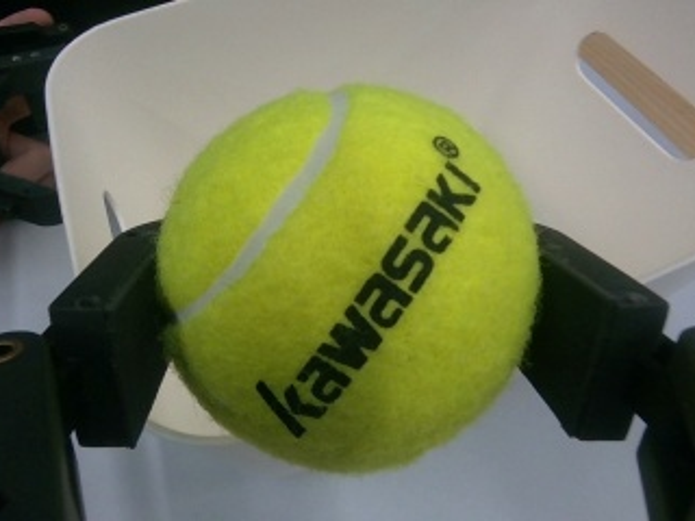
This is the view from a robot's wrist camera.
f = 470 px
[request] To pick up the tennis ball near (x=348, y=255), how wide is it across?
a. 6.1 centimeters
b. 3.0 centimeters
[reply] a
